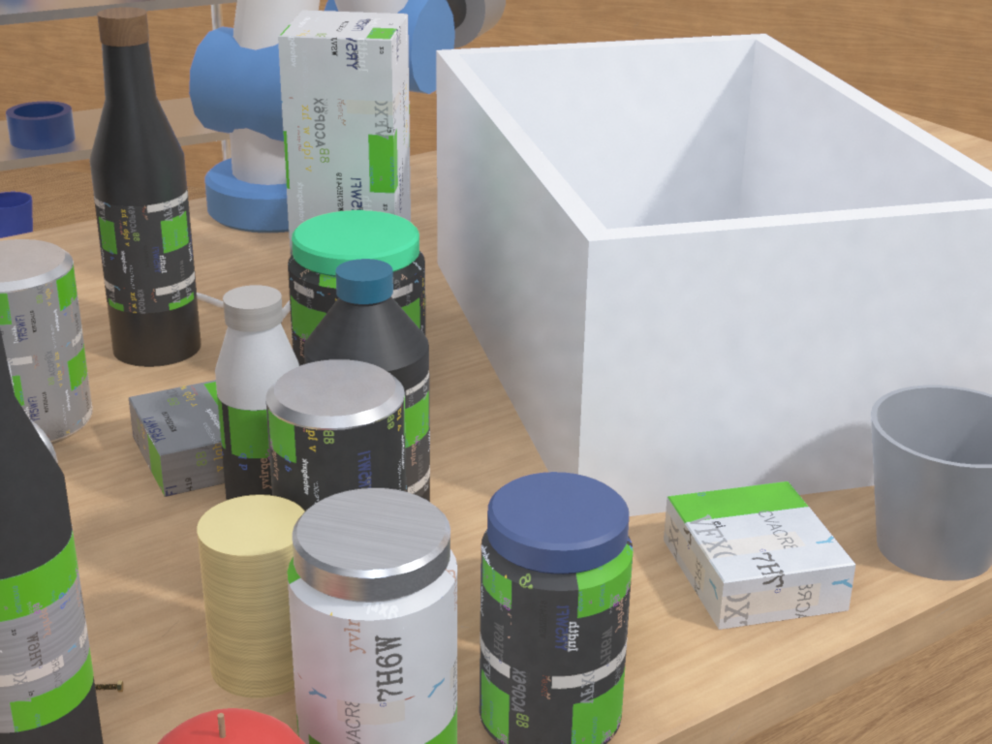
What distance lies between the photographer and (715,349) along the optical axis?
776mm

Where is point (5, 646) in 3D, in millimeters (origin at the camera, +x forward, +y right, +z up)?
(570, -195, -109)

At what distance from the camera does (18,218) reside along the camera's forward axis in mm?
2305

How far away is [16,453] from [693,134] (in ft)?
2.288

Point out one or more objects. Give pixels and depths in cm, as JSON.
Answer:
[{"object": "cylinder", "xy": [249, 593], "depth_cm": 64.3}, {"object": "box", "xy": [758, 554], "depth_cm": 72.8}]

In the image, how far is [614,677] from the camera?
0.623 meters

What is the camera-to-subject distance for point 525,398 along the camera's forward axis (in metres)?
0.893

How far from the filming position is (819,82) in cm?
100.2

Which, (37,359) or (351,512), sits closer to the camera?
(351,512)

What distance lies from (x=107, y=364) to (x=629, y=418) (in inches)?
15.20

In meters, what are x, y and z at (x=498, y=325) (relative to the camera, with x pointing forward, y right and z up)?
(0.947, 0.002, 0.031)

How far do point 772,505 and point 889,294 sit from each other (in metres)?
0.133

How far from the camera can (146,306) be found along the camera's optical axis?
949 mm

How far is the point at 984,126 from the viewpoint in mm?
3293

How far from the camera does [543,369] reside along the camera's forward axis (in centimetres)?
84.2

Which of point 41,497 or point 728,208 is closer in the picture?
point 41,497

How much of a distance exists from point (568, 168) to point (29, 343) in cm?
44.8

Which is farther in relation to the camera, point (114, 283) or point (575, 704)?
point (114, 283)
